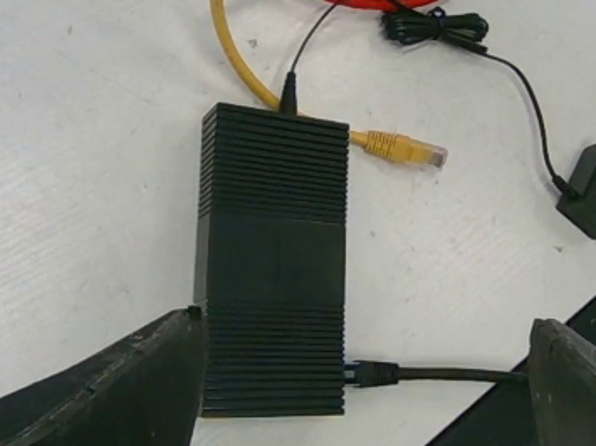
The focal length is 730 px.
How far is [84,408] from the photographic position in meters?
0.098

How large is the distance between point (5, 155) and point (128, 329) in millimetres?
90

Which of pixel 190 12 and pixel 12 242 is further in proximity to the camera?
pixel 190 12

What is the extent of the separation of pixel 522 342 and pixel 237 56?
219 mm

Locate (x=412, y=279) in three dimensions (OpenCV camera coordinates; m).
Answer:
(0.061, 0.030, 0.382)

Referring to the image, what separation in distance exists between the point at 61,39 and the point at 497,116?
23.7 cm

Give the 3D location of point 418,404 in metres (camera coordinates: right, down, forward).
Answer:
(0.063, 0.095, 0.371)

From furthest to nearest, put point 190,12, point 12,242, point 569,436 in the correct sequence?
point 190,12 → point 12,242 → point 569,436

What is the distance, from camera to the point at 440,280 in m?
0.388

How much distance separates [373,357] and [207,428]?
0.089 metres

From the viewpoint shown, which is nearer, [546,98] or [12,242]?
[12,242]

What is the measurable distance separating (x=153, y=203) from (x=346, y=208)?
8.9 cm

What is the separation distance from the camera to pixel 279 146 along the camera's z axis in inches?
13.42

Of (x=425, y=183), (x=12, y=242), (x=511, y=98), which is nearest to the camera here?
(x=12, y=242)

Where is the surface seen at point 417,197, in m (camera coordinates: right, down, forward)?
(0.065, -0.014, 0.392)

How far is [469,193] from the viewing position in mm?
404

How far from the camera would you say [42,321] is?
0.320 metres

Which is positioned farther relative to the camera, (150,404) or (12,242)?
(12,242)

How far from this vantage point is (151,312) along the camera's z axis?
1.101 ft

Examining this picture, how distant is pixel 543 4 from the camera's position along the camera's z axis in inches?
17.62

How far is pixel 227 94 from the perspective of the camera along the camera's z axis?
365 mm

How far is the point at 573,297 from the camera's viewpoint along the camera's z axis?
41.8cm

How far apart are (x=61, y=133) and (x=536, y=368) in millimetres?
257
